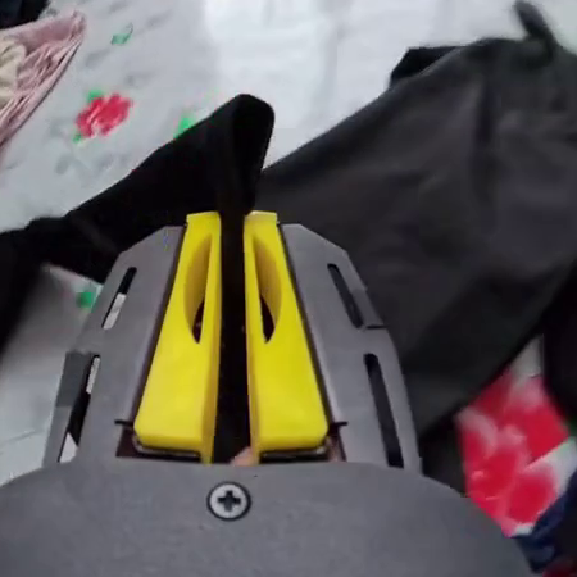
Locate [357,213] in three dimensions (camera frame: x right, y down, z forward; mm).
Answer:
(78, -82, 398)

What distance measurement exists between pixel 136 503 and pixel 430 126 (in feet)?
1.569

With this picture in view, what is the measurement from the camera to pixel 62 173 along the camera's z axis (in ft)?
1.535

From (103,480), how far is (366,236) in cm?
36.8

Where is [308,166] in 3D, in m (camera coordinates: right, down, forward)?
(0.027, -0.145, 0.417)

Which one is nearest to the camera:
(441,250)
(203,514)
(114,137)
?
(203,514)

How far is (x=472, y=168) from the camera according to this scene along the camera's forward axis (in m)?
0.386

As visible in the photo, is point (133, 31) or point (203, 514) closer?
point (203, 514)

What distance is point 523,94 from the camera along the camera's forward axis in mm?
414

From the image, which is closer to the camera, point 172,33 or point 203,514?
point 203,514

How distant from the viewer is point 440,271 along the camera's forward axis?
1.201 ft

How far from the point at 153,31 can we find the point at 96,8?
0.244 meters

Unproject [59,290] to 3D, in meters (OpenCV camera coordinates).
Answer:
(-0.300, 0.012, 0.415)

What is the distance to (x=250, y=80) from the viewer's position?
0.503 metres

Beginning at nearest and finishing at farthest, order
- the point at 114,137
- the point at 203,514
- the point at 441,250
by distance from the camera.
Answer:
the point at 203,514
the point at 441,250
the point at 114,137

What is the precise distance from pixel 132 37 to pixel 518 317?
785 millimetres

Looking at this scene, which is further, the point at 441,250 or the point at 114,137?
the point at 114,137

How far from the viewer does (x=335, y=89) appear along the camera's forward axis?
491 mm

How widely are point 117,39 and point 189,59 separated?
0.205 metres

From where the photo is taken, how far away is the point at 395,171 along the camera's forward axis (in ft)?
1.330

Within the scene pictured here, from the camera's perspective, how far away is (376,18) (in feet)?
1.745

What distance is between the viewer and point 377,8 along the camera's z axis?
0.540m

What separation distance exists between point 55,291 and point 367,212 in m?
0.408
